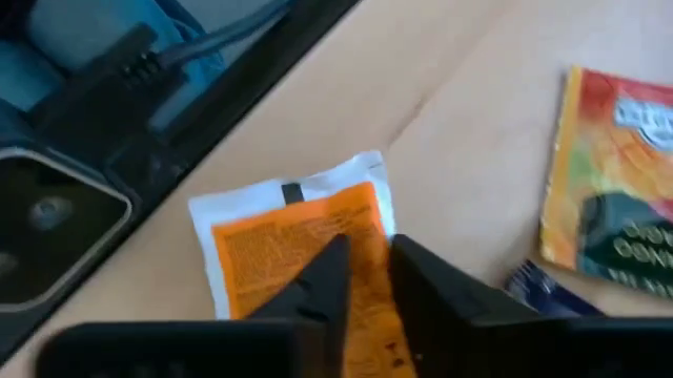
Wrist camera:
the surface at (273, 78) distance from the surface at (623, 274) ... 11.6 cm
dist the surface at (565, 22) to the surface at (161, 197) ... 14.1 cm
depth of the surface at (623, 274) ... 9.1 cm
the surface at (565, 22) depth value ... 11.3 cm
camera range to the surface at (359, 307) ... 8.8 cm
